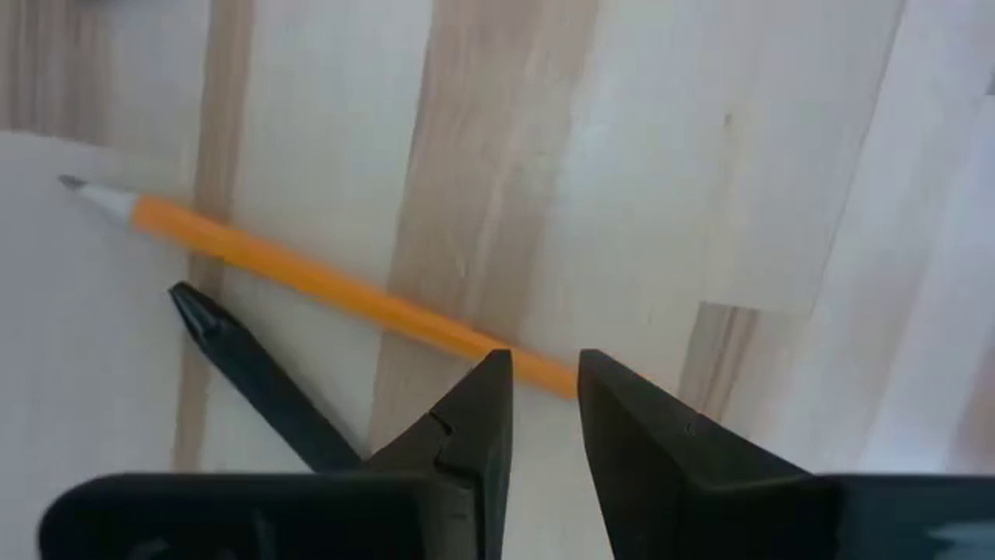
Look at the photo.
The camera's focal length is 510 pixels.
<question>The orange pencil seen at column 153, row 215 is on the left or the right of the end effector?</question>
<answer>It's left for the orange pencil seen at column 153, row 215.</answer>
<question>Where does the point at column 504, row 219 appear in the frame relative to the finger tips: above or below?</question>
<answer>The point at column 504, row 219 appears above the finger tips in the frame.</answer>
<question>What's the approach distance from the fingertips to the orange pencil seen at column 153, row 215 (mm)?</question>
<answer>8 millimetres from the fingertips.</answer>
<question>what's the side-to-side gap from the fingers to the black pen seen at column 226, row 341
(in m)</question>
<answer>Estimate: 0.072 metres left.</answer>
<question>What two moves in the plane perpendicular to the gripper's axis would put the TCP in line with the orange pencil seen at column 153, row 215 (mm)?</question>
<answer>It's 83 millimetres left and 32 millimetres up in the gripper's frame.</answer>
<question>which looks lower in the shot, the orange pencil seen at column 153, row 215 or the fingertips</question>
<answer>The fingertips are lower in the shot.</answer>
